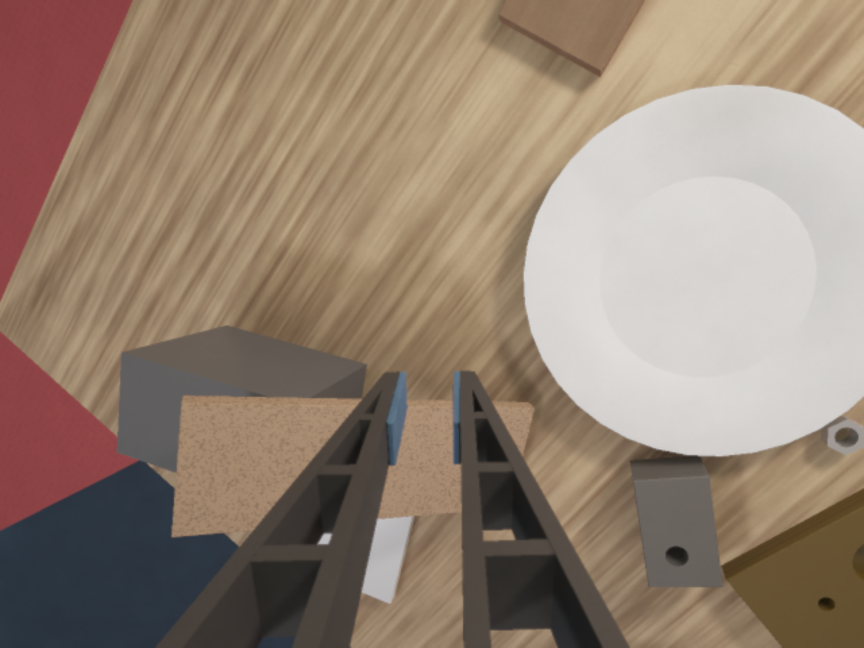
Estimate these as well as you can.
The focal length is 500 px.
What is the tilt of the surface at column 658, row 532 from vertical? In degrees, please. ~90°
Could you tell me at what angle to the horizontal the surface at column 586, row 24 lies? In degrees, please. ~0°
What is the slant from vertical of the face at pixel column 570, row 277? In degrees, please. ~75°
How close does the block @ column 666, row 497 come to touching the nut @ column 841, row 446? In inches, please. ~2 inches
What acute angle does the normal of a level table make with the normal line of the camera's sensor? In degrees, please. ~21°
